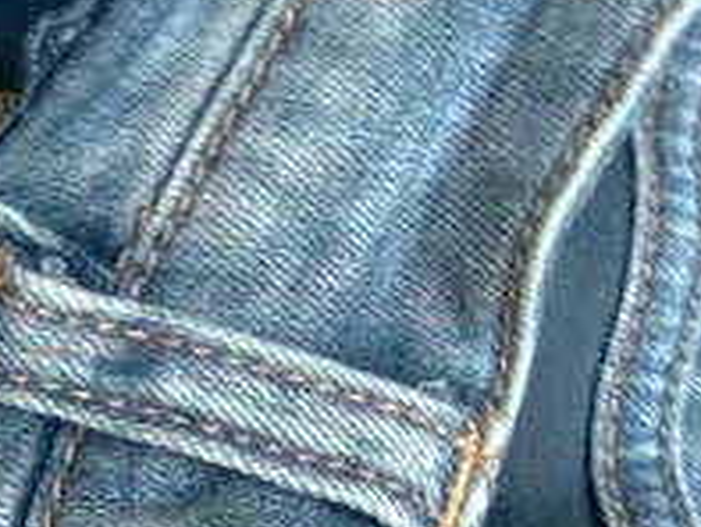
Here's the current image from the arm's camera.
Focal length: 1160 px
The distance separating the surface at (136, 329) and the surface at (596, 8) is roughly 5.8 centimetres.
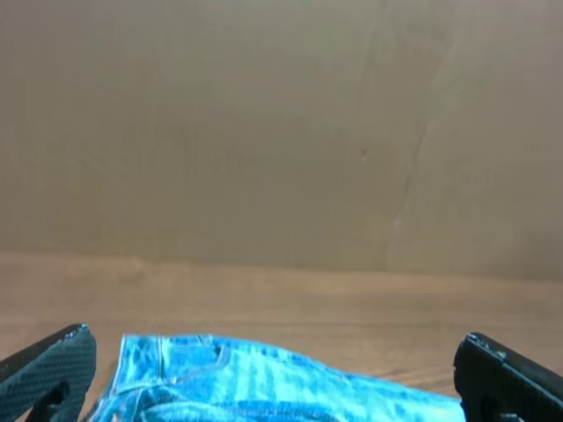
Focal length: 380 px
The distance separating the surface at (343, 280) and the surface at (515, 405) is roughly 60.6 centimetres.
